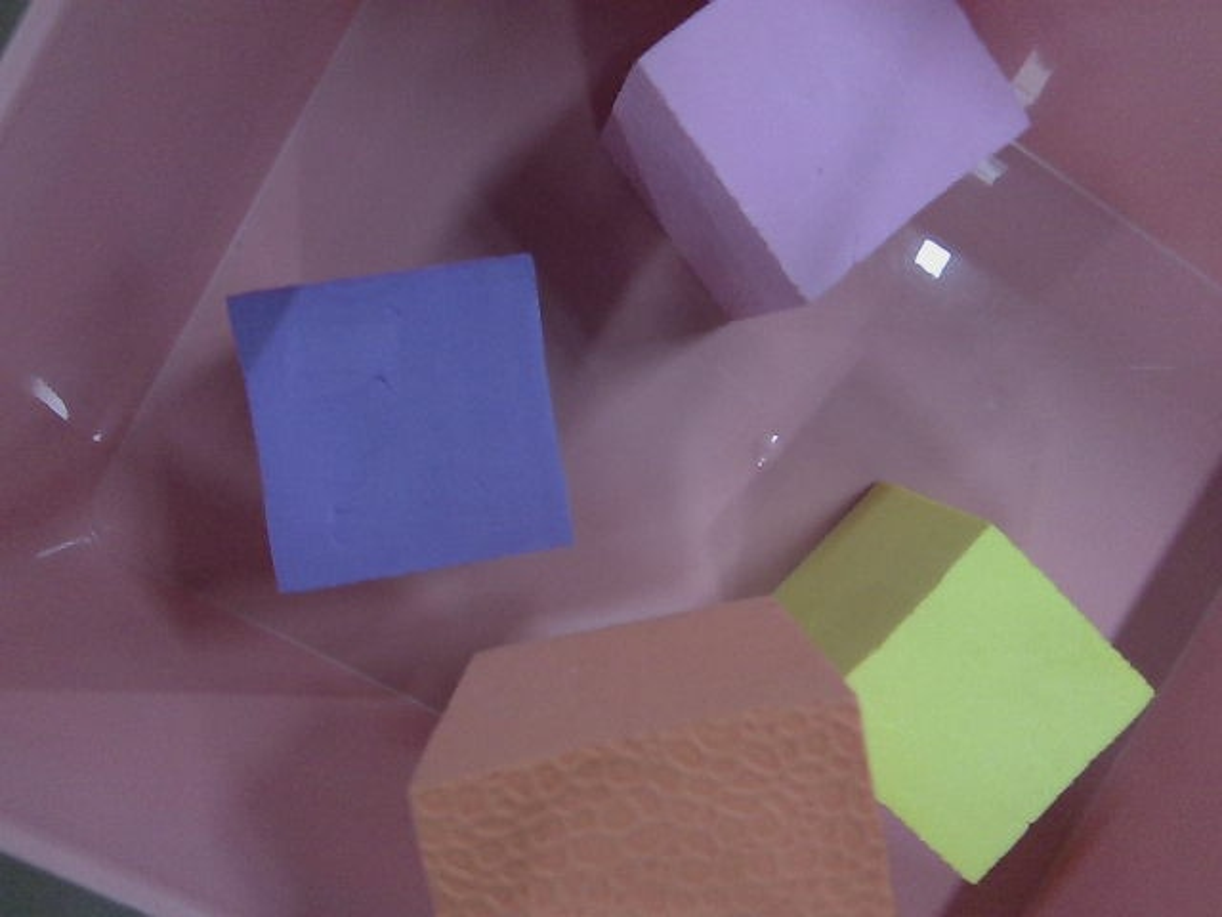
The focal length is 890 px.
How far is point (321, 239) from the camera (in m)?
0.229
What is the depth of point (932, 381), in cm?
25.2
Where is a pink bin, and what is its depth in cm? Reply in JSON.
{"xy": [214, 734], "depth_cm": 18.6}
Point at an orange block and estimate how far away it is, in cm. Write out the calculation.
Pixel: (669, 765)
Opposite edges: (424, 757), (863, 757)
Size in pixels = 863 − 424 = 439 px
True size ≈ 5.9 cm
Depth = focal length × true size / size in pixels = 890 × 5.9 / 439 = 12.0 cm
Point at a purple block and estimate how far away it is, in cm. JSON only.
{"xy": [783, 132], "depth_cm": 18.0}
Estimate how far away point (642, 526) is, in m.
0.248
